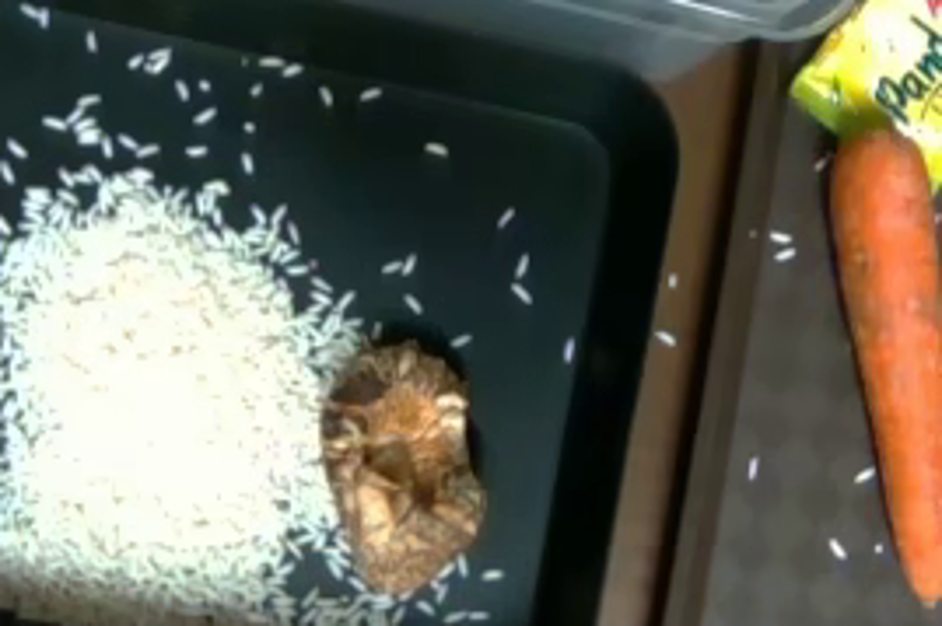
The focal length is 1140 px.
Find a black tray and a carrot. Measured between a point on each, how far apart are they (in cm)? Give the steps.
Black tray: pixel (555, 127), depth ≈ 34.3 cm
Carrot: pixel (880, 187), depth ≈ 32.1 cm
Gap in the image plane ≈ 9.2 cm
Depth gap = 34.3 − 32.1 = 2.2 cm
Straight-line distance = √(gap in the image plane² + depth gap²) = √(9.2² + 2.2²) = 9.5 cm
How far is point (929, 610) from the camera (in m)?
0.33
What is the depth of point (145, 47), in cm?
33.5
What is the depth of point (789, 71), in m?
0.35
